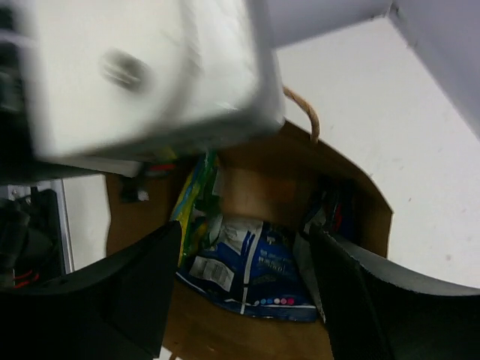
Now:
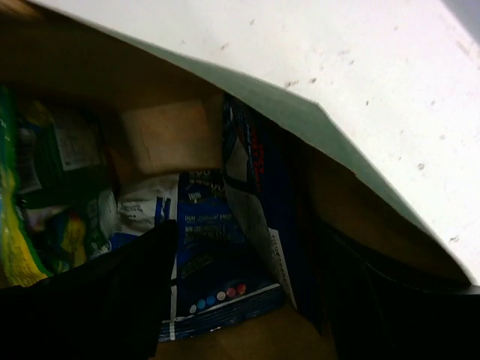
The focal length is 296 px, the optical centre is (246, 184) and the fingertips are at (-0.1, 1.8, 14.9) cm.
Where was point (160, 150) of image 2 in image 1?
[253, 201]
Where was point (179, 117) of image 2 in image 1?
[276, 186]
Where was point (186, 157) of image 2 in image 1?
[267, 212]
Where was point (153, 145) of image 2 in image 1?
[250, 197]
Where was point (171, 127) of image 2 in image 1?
[266, 190]
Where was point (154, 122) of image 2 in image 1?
[257, 182]
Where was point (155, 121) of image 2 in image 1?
[258, 182]
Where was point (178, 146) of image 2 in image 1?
[264, 203]
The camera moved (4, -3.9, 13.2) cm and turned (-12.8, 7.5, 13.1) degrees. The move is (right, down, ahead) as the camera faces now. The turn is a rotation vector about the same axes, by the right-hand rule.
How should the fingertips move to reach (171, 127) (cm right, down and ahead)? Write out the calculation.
In image 1: (266, 190)
Lens distortion: small
Without the rotation = (266, 190) rotated by (12.8, -7.5, -13.1) degrees = (221, 123)
Parallax in x = 221 - 171 = 50 px
Pixels from centre = 221 - 246 = -25 px
Depth = (focal length * move right - pixels from centre * move ahead) / parallax = (296 * 4 - (-25) * 13.2) / 50 = (1184 - (-330)) / 50 = 1514 / 50 = 30.3 cm
Right of the camera = (x - centre x) * depth / focal length = (171 - 246) * 30.3 / 296 = -7.7 cm
Down from the camera = (y - centre y) * depth / focal length = (127 - 184) * 30.3 / 296 = -5.8 cm
Offset = (right, down, depth) - fingertips = (-7.7, -5.8, 30.3) - (-0.1, 1.8, 14.9) = (-7.6, -7.6, 15.4) cm
Between the fingers? no
